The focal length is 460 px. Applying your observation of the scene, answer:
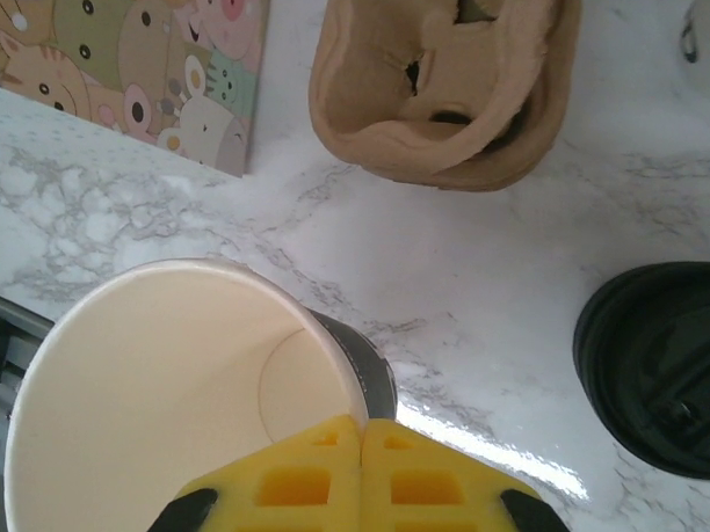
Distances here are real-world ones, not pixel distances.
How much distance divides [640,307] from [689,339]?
20 mm

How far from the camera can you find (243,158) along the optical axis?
0.292 m

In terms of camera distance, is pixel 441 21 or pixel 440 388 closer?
pixel 441 21

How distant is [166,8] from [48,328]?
0.865 ft

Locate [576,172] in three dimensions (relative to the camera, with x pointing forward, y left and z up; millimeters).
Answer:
(242, -118, 50)

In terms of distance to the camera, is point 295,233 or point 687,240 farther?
point 295,233

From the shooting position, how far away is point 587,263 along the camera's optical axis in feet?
0.789

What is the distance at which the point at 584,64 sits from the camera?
241 mm

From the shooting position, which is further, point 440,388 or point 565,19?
point 440,388

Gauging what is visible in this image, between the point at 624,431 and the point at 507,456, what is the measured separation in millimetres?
79

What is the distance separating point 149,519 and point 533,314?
0.661 ft

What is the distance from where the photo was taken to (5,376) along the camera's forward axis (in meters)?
0.371

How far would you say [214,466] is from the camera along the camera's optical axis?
0.151 m

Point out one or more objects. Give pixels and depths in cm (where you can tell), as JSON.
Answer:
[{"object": "lidless paper cup", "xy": [161, 391], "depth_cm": 14.1}, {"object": "cardboard carrier", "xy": [498, 136]}]

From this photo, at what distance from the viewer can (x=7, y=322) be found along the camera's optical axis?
36.9cm

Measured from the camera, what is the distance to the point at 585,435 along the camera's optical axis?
9.45 inches

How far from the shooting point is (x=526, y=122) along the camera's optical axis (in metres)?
0.182

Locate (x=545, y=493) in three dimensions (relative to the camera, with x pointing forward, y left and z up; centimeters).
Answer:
(24.6, -10.4, -12.4)
